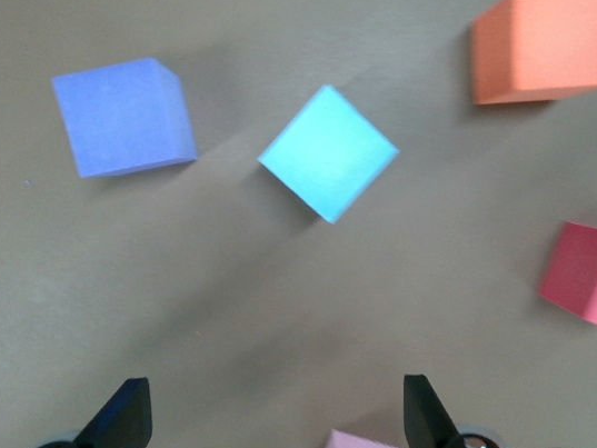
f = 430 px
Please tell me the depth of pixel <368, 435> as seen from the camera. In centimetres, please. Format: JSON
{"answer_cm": 34.9}
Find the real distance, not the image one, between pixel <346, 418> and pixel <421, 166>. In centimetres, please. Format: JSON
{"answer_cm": 21.0}
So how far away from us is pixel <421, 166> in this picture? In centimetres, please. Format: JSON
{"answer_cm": 31.8}
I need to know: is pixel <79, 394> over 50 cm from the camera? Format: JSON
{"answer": false}
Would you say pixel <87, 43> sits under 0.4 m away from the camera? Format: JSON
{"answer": true}
